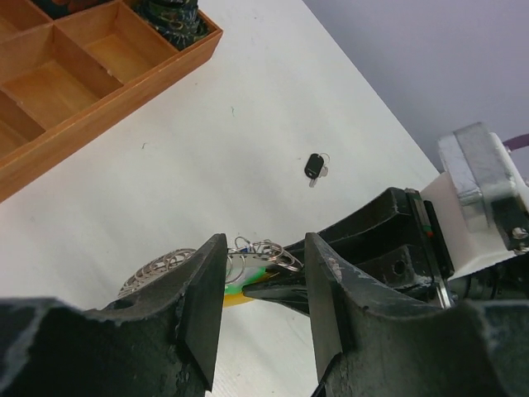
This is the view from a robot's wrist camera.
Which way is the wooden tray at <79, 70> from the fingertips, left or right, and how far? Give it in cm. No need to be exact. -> 19 cm left
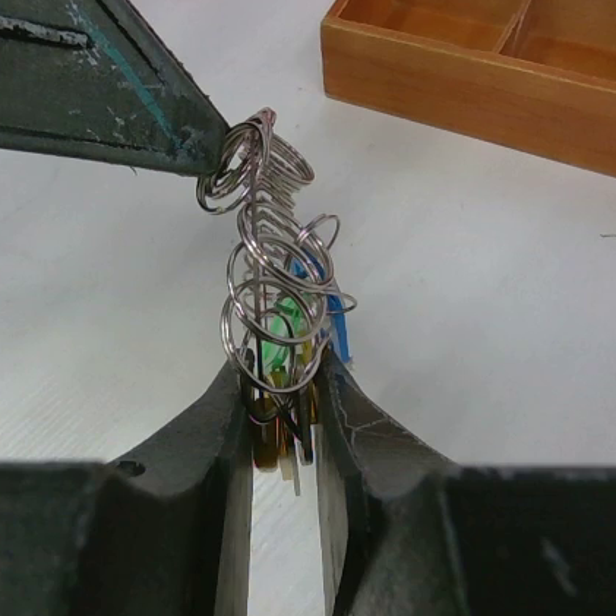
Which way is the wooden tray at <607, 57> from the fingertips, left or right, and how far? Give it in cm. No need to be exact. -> 18 cm right
